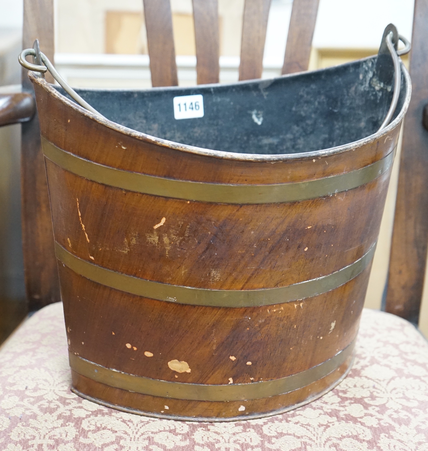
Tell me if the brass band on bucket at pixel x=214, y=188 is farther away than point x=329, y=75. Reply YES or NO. NO
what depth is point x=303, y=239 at ~642 millimetres
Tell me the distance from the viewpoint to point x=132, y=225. ~631 millimetres
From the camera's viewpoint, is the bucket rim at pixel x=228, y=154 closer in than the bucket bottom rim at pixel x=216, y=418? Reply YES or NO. YES
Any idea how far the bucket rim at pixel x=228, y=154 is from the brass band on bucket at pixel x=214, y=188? ~33 millimetres
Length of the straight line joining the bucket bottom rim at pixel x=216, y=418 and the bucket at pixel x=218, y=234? ~185 millimetres
